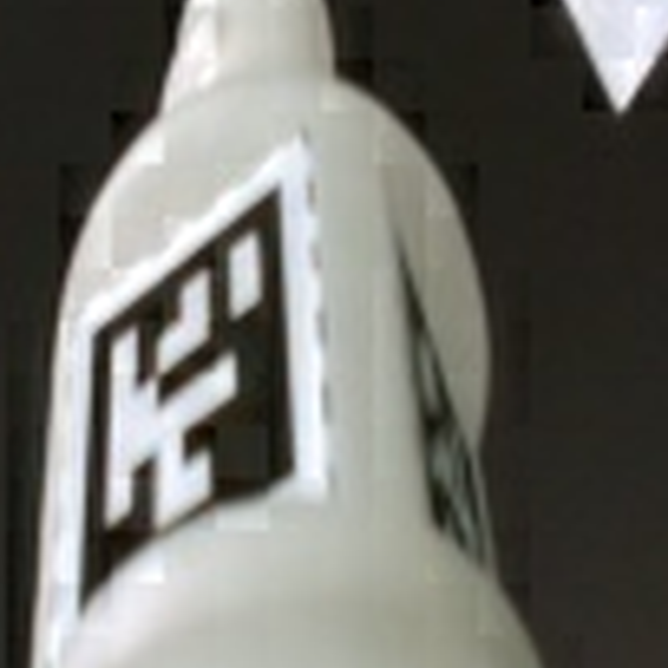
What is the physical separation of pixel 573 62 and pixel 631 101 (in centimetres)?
1.5

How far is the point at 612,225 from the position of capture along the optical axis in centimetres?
25.5

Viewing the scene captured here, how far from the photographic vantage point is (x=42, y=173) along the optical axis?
0.226 m

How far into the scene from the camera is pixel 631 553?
252 millimetres

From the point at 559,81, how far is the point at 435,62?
0.030 meters

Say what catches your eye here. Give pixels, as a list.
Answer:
- bulb (258, 533)

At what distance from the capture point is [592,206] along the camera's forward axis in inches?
10.02

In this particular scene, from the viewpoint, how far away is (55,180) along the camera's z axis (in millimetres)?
226

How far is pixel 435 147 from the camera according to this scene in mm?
247

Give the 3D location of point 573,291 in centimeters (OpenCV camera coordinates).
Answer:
(5.6, -0.5, 25.2)

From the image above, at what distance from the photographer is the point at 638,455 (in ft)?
0.833

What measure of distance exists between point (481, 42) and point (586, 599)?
0.077 m

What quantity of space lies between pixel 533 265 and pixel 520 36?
0.030m

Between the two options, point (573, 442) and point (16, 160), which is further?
point (573, 442)

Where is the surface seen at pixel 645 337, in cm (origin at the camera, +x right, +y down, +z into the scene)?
(7.3, 0.1, 25.6)

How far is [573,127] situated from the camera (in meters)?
0.254
